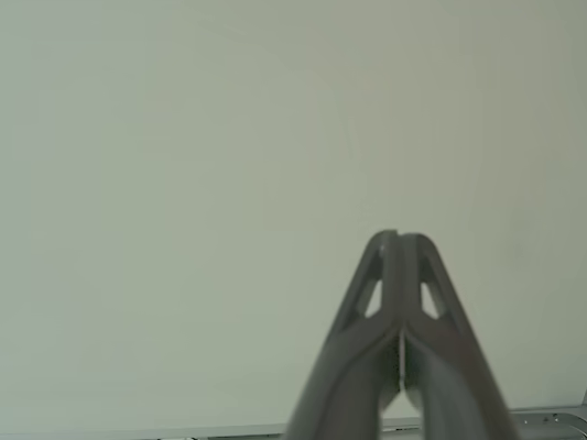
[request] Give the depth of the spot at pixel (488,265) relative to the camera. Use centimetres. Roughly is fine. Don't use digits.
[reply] seventy-four centimetres
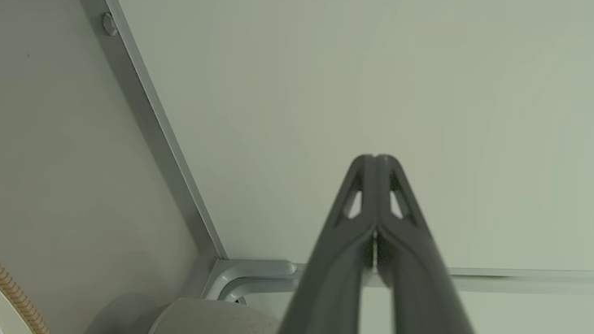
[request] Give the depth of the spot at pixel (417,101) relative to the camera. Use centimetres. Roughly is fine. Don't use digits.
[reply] fifty-nine centimetres
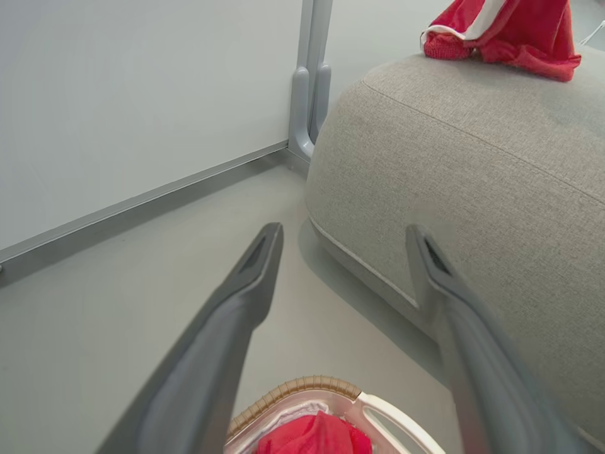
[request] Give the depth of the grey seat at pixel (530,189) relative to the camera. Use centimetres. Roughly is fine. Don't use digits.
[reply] twenty-five centimetres
